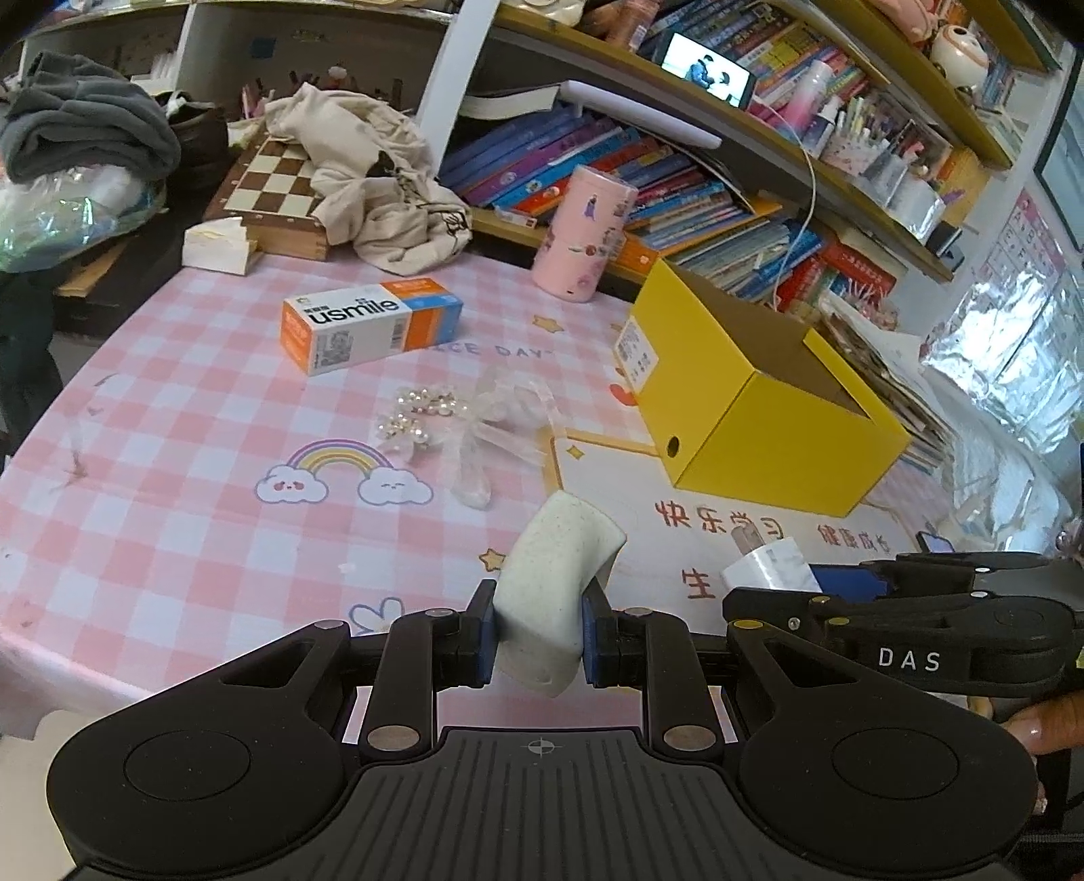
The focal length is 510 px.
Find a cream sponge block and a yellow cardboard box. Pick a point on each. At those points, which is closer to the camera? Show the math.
Cream sponge block: pixel (570, 543), depth ≈ 14.3 cm
Yellow cardboard box: pixel (751, 408), depth ≈ 35.5 cm
Depths: 14.3 < 35.5
Closer to the camera: cream sponge block
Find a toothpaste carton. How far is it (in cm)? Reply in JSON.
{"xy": [351, 325], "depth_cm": 34.5}
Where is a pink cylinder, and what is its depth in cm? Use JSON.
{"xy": [585, 234], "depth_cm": 56.1}
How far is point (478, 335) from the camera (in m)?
0.473
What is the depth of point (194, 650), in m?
0.183
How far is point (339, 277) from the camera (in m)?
0.468
